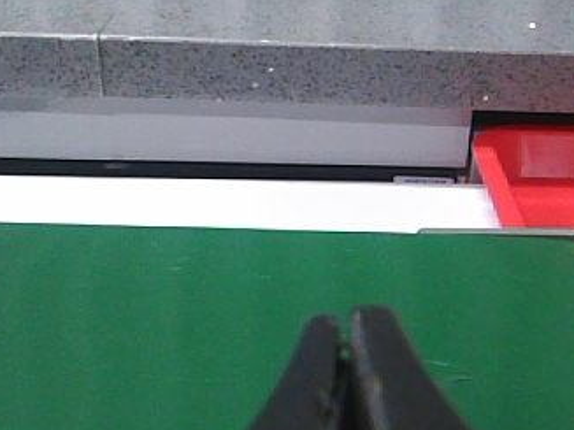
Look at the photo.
- What's the distance between the spot at (495, 258) and the spot at (295, 402)? Answer in cm. Use a full sentence.
- The straight-line distance between the spot at (495, 258) and the spot at (295, 402) is 26.5cm.
- What's the distance between the spot at (172, 311) and the spot at (144, 301)? Answer in cm. Use a full sentence.
- The straight-line distance between the spot at (172, 311) and the spot at (144, 301) is 1.3cm.
- What's the distance between the spot at (371, 51) and the spot at (387, 92)? Answer in cm. Use a full sentence.
- The straight-line distance between the spot at (371, 51) and the spot at (387, 92) is 2.7cm.
- 54cm: is the spot at (172, 311) farther than that from the camera? Return a boolean.
- false
